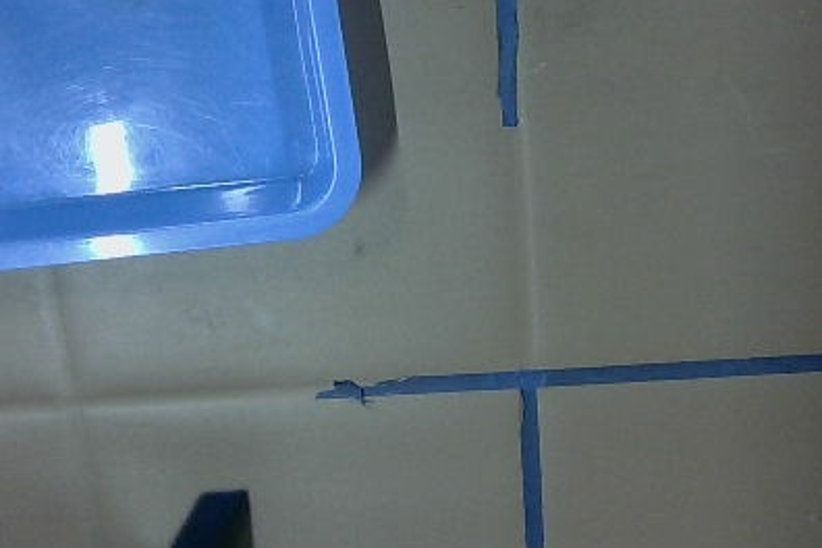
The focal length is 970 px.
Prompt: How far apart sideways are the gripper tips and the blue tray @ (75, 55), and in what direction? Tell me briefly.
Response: 0.204 m left to line up with the blue tray @ (75, 55).

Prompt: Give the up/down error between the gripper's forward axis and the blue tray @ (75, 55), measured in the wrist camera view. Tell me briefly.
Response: Approximately 0.074 m up.

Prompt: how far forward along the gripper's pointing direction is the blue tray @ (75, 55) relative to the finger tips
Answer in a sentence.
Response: That'd be 0.317 m.

